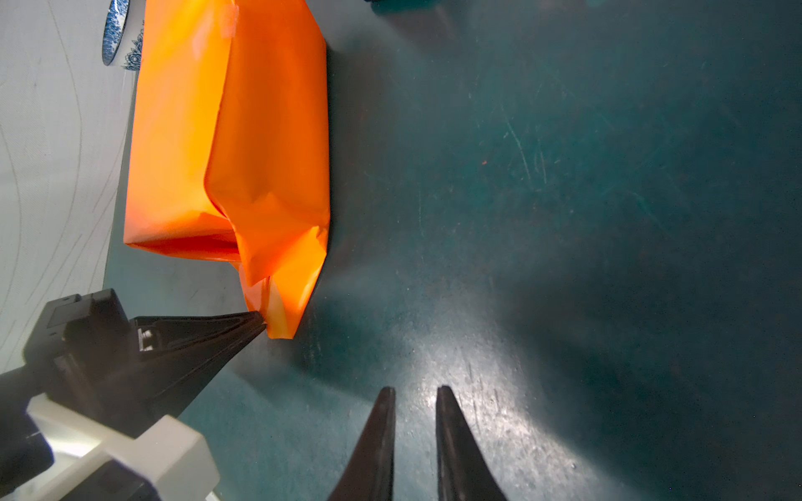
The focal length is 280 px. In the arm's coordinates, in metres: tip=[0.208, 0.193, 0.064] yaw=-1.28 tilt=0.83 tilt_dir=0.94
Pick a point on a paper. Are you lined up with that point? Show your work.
Paper: pixel (268, 130)
Spot straight below the gripper: (468, 366)
Offset right in the image ≈ -0.096 m
Offset up in the image ≈ 0.122 m
Image right, in the arm's axes = (cos(yaw), sin(yaw)) = (cos(-1.28), sin(-1.28)) = (0.287, -0.958)
Image up, in the arm's axes = (-sin(yaw), cos(yaw)) = (0.958, 0.287)
Move = offset right * image right + offset up * image up = -0.096 * (0.287, -0.958) + 0.122 * (0.958, 0.287) = (0.089, 0.127) m
Goal = tip + move = (0.208, 0.193) + (0.089, 0.127) = (0.297, 0.320) m
Length of the move = sqrt(0.089^2 + 0.127^2) = 0.155 m
Lined up (within 0.02 m)? 0.155 >= 0.02, so no
